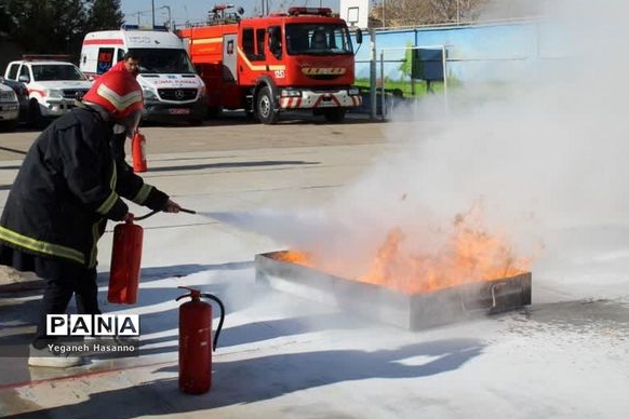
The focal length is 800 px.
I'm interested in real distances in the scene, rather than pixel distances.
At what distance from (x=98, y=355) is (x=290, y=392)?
4.00 feet

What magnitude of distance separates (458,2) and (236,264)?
23.0ft

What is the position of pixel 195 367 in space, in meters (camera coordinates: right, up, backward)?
(-0.58, -0.77, -3.89)

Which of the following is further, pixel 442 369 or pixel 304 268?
pixel 304 268

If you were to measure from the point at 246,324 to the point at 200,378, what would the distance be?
1204 millimetres

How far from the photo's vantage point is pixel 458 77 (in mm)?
12433

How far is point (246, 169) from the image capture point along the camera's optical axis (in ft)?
40.9

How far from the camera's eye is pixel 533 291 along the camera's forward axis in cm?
586

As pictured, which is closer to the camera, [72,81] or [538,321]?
[538,321]

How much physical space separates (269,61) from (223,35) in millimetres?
3150

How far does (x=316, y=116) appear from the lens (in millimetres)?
24118

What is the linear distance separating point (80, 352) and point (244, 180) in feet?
22.6

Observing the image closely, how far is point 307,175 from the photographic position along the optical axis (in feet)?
38.5

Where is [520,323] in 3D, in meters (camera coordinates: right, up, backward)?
(1.30, -0.72, -5.07)

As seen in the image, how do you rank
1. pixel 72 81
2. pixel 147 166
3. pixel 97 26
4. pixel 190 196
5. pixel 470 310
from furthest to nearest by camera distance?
pixel 97 26 → pixel 72 81 → pixel 147 166 → pixel 190 196 → pixel 470 310

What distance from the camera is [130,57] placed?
7.55 metres

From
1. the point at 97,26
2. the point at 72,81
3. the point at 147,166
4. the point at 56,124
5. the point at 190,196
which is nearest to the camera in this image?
the point at 56,124

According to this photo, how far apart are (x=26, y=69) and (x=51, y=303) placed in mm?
18018

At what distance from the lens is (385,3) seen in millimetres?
30147

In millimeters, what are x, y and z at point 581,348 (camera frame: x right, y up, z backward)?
(1532, -795, -4606)

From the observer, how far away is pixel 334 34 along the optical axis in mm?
20662

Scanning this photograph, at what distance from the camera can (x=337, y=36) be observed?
67.9 feet

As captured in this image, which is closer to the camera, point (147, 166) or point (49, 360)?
point (49, 360)
